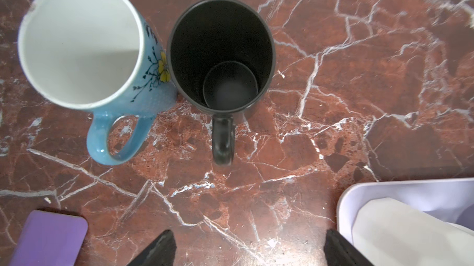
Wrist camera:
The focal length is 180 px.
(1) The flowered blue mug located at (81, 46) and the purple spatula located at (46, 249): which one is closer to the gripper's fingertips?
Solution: flowered blue mug
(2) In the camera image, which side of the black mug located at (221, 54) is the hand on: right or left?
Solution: right
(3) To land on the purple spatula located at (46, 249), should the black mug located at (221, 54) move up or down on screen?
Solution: down
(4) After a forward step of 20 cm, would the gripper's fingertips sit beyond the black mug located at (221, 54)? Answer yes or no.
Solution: yes
